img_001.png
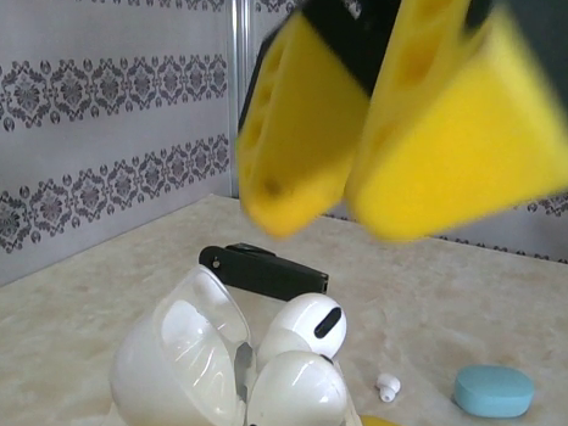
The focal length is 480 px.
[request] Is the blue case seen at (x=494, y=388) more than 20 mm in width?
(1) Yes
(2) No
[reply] (1)
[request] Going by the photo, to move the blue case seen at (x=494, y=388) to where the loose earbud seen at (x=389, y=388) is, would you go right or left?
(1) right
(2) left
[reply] (2)
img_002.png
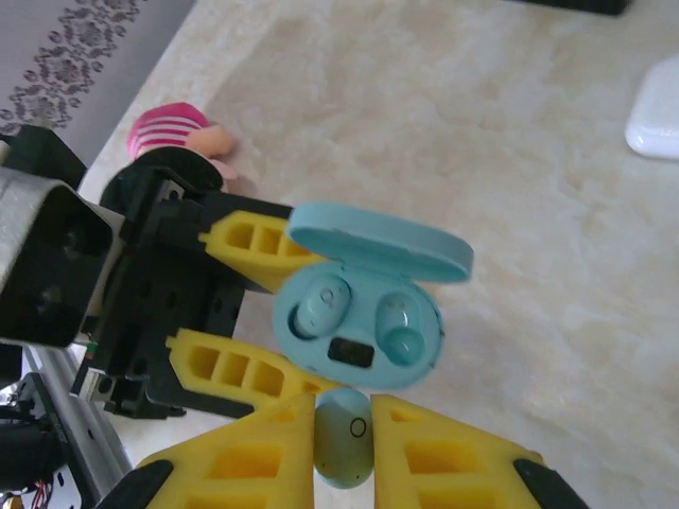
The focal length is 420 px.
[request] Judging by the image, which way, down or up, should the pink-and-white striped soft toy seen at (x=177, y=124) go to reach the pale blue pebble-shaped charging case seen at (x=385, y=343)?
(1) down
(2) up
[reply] (1)
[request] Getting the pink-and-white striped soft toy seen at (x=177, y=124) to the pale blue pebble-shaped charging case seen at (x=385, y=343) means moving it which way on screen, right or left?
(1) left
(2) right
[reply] (2)
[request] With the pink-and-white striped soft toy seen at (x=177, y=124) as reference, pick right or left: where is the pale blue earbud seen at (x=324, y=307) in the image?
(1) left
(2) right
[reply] (2)
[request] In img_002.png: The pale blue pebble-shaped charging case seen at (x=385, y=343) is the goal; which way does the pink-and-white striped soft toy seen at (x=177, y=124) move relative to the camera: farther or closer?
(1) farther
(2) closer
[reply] (2)
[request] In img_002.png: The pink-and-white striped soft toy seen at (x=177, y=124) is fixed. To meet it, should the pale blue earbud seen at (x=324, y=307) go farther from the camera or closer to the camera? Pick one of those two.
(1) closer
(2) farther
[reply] (2)
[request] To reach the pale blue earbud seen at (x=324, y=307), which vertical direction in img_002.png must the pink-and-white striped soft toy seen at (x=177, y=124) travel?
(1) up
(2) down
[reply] (2)
